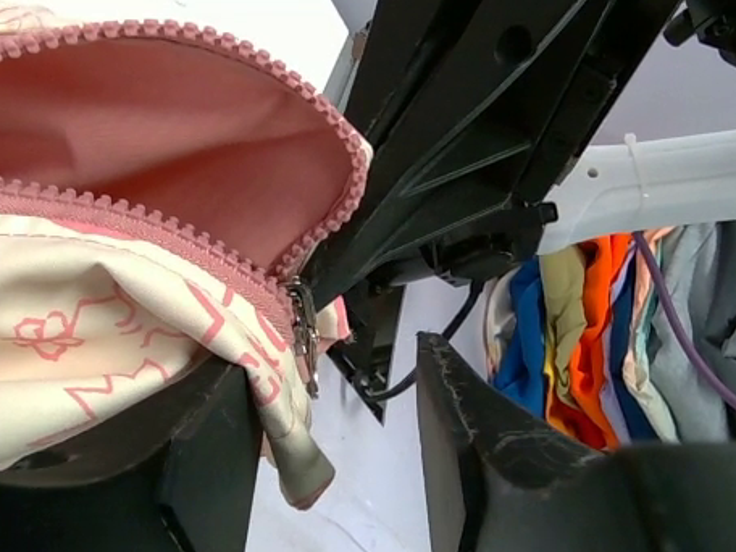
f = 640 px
(1) Distance of the spot at pixel (179, 262) from the lens?
[A] 11.2 centimeters
[B] 110.0 centimeters
[C] 51.3 centimeters
[D] 24.0 centimeters
Solution: [A] 11.2 centimeters
(2) How far is the spot at pixel (434, 417) from where the picture was taken?
[A] 5.7 centimeters
[B] 11.3 centimeters
Solution: [B] 11.3 centimeters
(3) the depth at the spot at pixel (401, 112)?
[A] 14.6 centimeters
[B] 30.6 centimeters
[C] 64.0 centimeters
Solution: [A] 14.6 centimeters
(4) From the camera, how far is the spot at pixel (102, 313)?
[A] 11.0 centimeters
[B] 6.8 centimeters
[C] 17.6 centimeters
Solution: [A] 11.0 centimeters
